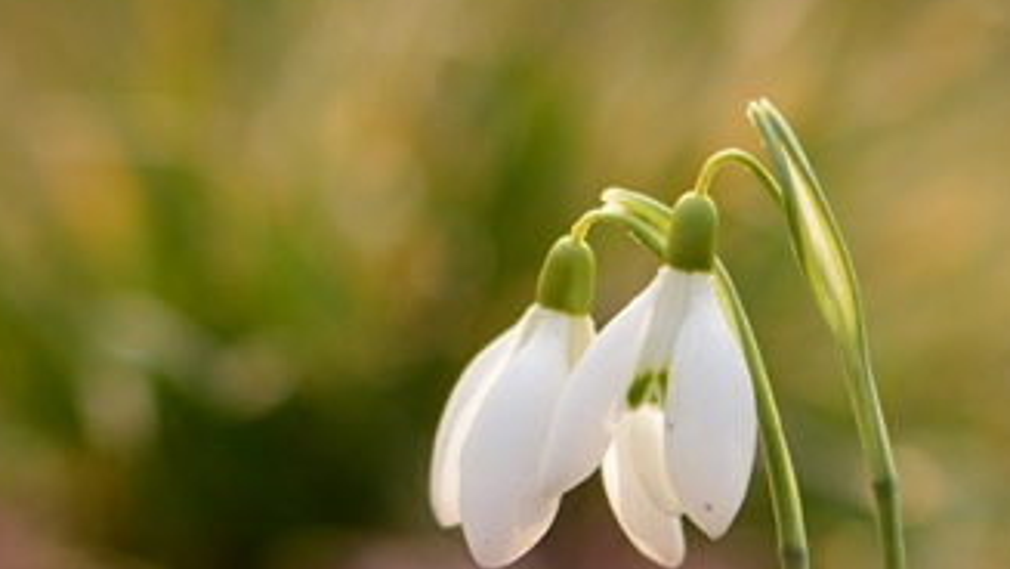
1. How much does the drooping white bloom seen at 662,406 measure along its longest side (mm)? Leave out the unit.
29
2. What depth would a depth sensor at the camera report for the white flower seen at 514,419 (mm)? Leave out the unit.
311
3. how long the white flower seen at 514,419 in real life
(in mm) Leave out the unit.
27
